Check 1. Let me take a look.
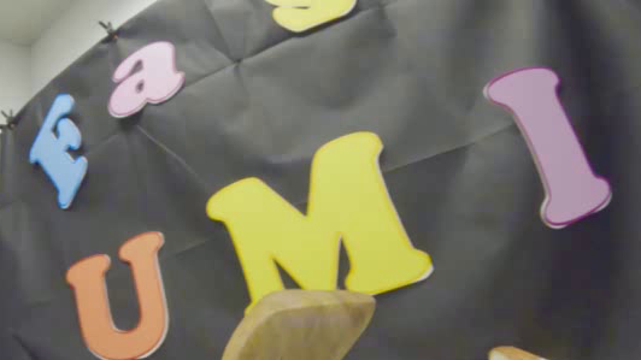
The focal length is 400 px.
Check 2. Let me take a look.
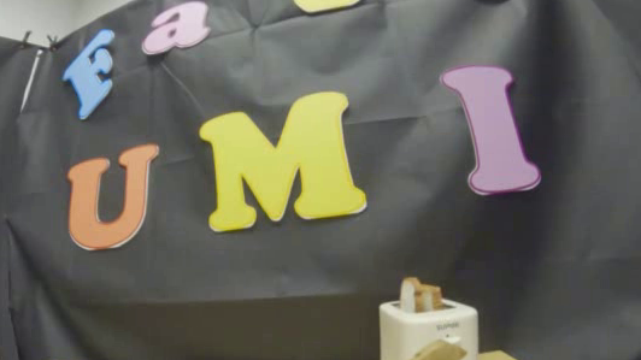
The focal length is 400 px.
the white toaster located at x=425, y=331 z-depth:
20 inches
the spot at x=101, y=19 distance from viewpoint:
51 inches
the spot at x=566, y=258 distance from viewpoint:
28 inches
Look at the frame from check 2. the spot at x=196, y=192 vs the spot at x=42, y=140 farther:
the spot at x=42, y=140
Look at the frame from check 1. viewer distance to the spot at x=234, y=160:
31 inches
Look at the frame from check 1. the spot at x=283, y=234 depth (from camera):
28 inches
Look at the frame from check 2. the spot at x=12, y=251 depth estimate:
38 inches
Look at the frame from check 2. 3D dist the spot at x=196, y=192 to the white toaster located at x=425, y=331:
25 inches
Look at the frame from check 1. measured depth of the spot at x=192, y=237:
31 inches
